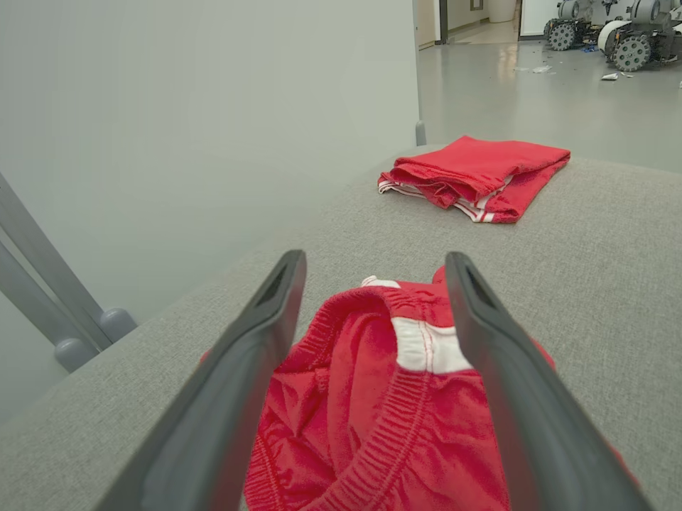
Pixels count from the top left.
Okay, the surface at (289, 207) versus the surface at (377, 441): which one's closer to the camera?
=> The surface at (377, 441) is closest.
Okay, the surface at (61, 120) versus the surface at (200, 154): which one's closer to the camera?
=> The surface at (61, 120) is closest.
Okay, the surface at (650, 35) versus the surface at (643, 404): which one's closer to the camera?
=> The surface at (643, 404) is closest.
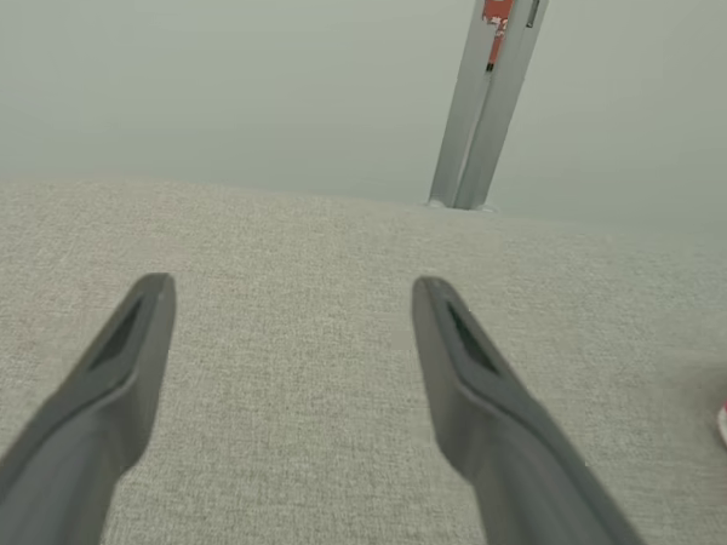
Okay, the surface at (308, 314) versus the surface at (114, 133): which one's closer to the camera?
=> The surface at (308, 314) is closest.
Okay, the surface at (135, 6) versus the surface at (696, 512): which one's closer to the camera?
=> The surface at (696, 512) is closest.
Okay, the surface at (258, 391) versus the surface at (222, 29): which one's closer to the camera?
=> The surface at (258, 391) is closest.
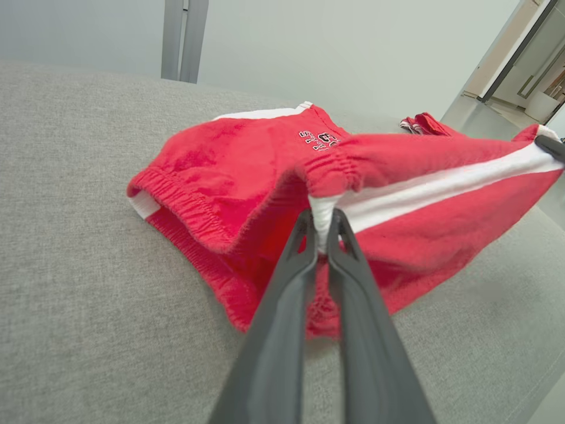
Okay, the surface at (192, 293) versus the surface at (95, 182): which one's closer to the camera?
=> The surface at (192, 293) is closest.
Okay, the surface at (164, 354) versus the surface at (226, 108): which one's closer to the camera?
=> The surface at (164, 354) is closest.
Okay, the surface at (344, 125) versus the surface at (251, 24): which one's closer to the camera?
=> The surface at (344, 125) is closest.
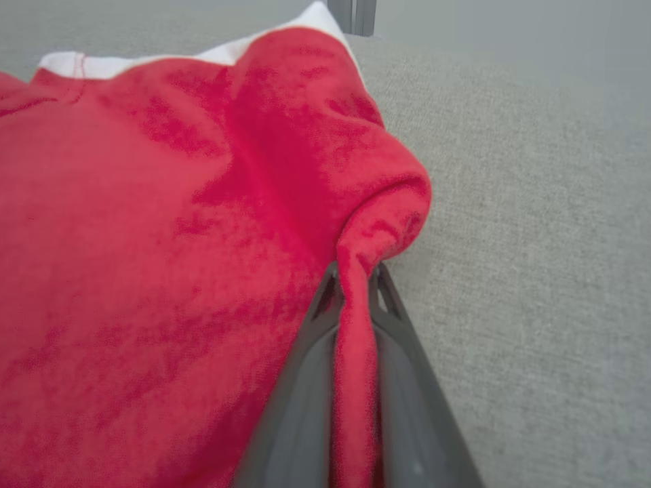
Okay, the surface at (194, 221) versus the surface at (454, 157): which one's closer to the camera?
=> The surface at (194, 221) is closest.
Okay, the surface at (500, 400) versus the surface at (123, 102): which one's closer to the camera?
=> The surface at (500, 400) is closest.
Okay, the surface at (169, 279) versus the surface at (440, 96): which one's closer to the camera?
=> The surface at (169, 279) is closest.
